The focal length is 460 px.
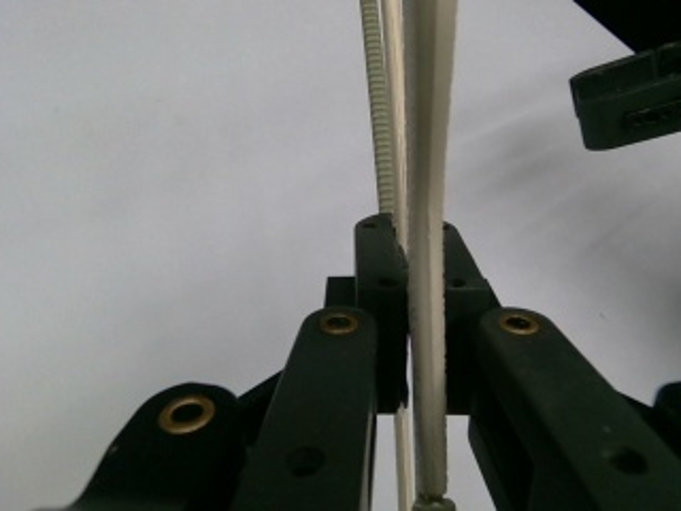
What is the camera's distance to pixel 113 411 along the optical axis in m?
0.19

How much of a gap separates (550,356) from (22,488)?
19.6cm

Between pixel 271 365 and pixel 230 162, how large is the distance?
0.12 metres

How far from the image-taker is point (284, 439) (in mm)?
55

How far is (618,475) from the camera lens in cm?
4.7

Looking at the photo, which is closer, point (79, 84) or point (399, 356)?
point (399, 356)

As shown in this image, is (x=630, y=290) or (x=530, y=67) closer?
(x=630, y=290)

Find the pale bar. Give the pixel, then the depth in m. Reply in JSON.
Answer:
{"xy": [428, 265], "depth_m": 0.067}

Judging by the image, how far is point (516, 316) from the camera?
0.257 feet

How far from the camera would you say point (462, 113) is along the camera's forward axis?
0.33 m

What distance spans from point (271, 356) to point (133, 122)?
0.518 feet

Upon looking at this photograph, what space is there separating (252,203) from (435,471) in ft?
0.67

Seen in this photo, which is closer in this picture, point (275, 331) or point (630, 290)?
point (275, 331)

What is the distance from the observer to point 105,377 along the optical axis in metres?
0.20

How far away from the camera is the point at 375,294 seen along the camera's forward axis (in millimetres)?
87

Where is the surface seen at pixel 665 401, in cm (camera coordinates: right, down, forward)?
(4.4, 2.0, 5.9)

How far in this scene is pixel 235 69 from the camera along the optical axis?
12.10 inches

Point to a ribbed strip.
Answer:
[377, 105]

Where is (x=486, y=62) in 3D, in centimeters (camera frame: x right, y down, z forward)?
(12.0, -15.8, 37.1)
